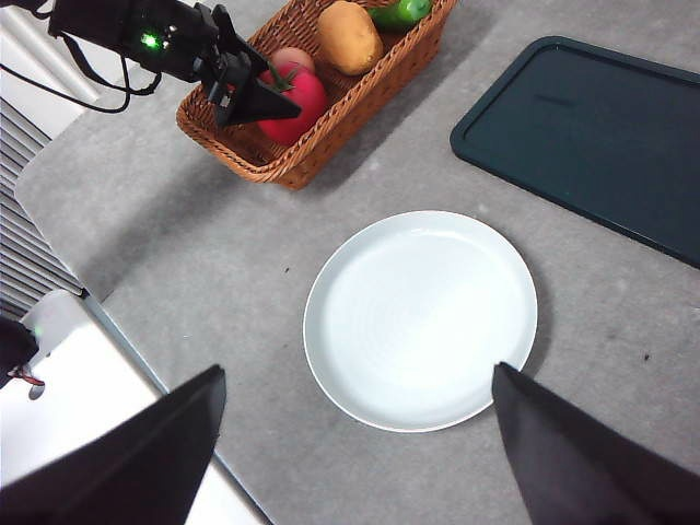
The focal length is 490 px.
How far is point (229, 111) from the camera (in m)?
0.44
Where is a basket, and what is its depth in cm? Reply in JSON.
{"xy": [317, 116], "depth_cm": 49.1}
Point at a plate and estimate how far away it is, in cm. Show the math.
Position in the image: (421, 317)
Endpoints: (303, 322), (536, 322)
Apparent span = 536 − 303 = 233 px
Real span ≈ 18.2 cm
Distance from the camera = focal length × real span ÷ apparent span = 490 × 18.2 ÷ 233 = 38.3 cm
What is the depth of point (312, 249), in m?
0.47
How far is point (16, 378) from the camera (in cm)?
52.0
